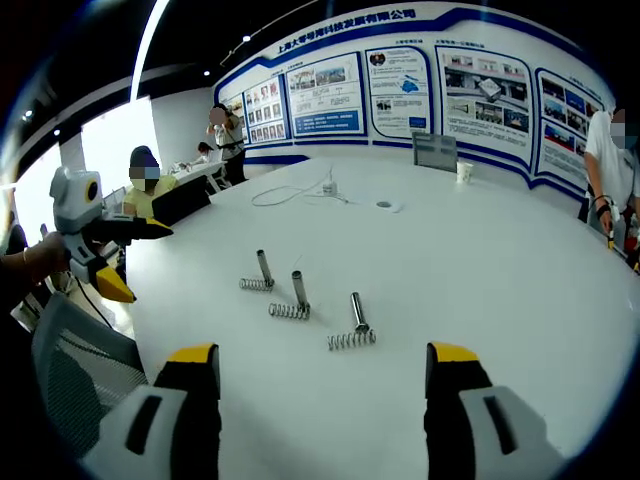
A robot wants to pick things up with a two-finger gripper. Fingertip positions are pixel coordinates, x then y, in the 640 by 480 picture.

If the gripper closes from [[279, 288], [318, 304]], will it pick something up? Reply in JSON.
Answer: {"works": true}

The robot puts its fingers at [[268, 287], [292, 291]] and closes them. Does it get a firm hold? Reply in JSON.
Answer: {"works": false, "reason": "finger_hits_object"}

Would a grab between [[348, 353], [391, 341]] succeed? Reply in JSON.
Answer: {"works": false, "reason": "misses"}

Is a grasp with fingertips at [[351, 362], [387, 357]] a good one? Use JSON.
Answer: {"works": false, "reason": "misses"}

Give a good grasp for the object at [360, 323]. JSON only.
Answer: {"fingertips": [[344, 321], [372, 314]]}

